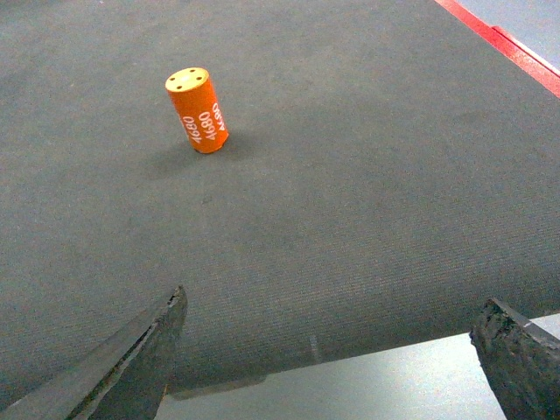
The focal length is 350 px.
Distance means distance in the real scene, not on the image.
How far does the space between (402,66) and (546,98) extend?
16.4 cm

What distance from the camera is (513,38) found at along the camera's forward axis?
0.450 metres

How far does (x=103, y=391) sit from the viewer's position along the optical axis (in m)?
0.065

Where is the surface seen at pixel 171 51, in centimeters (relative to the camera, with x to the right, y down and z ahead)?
(-19.1, -27.3, 56.9)

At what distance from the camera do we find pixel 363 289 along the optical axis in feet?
0.864

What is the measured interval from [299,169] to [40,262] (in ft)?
0.839

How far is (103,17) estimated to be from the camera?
72.1cm

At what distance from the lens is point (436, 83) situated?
41.3cm

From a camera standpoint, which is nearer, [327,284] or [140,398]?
[140,398]

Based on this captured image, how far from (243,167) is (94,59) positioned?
424 millimetres

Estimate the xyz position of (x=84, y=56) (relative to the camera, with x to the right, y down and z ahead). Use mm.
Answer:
(-357, -282, 604)

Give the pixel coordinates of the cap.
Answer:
(199, 110)

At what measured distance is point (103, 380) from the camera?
0.067 metres

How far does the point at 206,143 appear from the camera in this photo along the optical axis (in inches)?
14.69

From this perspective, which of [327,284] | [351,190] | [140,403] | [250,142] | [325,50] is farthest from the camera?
[325,50]

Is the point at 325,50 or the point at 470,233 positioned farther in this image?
the point at 325,50

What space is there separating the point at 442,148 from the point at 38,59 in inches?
27.36

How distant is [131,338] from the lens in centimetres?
7.7
